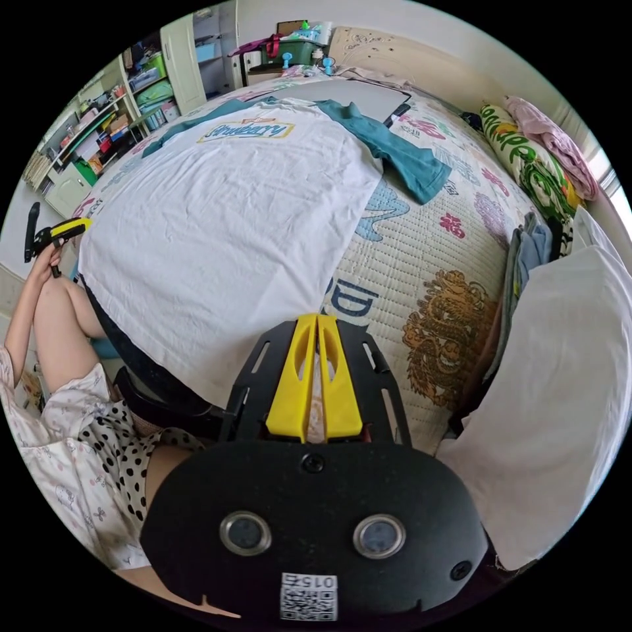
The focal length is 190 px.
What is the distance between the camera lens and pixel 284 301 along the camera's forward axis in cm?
30.6

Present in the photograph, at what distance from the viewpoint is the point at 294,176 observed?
0.352m

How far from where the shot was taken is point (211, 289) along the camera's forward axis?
29.5 centimetres

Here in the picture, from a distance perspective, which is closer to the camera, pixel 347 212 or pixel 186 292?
pixel 186 292

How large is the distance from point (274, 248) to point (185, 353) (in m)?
0.245

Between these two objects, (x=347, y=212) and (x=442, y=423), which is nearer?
(x=442, y=423)

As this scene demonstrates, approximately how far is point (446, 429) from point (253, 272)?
1.540 ft

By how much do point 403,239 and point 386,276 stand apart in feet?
0.365

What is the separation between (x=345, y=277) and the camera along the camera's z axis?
335 mm

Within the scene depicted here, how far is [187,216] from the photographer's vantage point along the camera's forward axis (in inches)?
12.91

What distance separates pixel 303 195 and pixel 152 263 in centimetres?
35.9

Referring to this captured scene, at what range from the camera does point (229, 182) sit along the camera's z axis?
0.349 meters

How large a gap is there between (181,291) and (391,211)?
48.4cm

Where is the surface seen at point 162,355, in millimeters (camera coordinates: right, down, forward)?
(-286, 65, 283)

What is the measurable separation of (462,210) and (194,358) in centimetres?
77.7

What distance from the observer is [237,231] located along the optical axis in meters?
0.317

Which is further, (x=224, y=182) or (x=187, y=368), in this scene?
(x=224, y=182)

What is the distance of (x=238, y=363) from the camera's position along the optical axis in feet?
0.935

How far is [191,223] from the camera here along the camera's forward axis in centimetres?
32.3

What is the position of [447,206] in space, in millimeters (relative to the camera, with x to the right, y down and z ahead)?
(395, -332, 395)

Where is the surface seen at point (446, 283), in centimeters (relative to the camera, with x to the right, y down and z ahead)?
(28.6, -8.0, 33.4)
